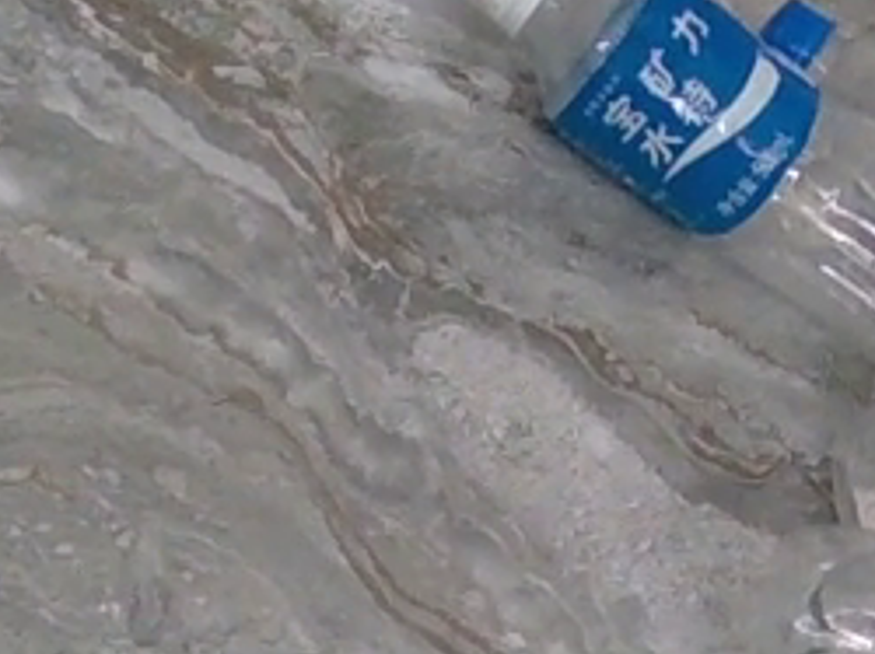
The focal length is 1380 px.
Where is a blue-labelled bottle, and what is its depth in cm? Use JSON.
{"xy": [873, 187], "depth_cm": 47.8}
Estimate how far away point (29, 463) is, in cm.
34.3
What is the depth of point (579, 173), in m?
0.467
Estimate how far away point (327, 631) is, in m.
0.355
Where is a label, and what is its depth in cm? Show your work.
Pixel: (694, 117)
Edge pixels: (612, 51), (780, 177)
Size in pixels = sqrt((780 - 612)^2 + (177 - 51)^2) = 210 px
Actual size: about 6.6 cm
Distance from the camera = focal length * actual size / size in pixels = 1380 * 6.6 / 210 = 43.4 cm
